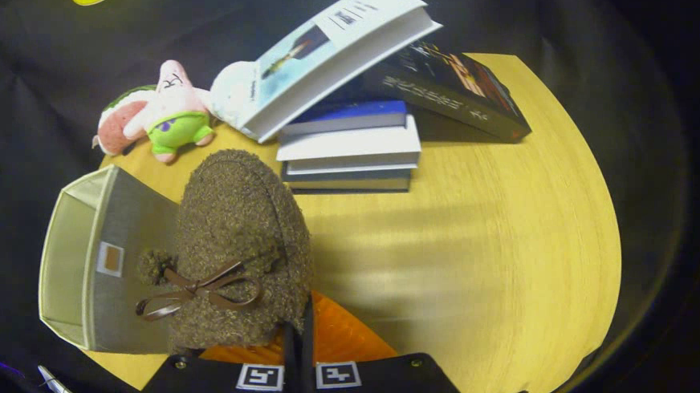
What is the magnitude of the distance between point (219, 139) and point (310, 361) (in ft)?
1.626

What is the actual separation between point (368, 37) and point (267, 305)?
252 millimetres

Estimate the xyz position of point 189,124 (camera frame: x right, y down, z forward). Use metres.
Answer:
(-0.291, -0.154, 0.402)

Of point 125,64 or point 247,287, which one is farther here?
point 125,64

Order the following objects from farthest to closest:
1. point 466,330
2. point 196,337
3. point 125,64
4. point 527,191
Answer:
1. point 125,64
2. point 527,191
3. point 466,330
4. point 196,337

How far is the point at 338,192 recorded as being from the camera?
360 mm

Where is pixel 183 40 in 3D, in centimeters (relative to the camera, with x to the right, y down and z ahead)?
(-39.8, -46.3, 45.4)

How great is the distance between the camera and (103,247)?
18.3 cm

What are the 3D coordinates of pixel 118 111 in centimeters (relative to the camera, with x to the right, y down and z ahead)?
(-53.3, -23.4, 41.0)

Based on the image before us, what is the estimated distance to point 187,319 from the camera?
0.096 m

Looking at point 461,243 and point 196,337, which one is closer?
point 196,337

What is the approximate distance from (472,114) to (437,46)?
14.8 cm

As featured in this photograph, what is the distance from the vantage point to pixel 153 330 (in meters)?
0.216

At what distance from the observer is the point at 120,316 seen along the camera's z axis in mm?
174

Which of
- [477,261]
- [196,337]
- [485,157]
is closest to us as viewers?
[196,337]

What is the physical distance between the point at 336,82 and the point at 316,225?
0.203 m

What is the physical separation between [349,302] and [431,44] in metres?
0.425

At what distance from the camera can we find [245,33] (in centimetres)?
48.8

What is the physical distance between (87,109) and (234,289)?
3.427ft

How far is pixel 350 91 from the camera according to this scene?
27.7cm

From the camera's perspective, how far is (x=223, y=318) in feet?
0.313

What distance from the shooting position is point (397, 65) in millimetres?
244

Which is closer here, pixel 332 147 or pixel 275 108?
pixel 275 108
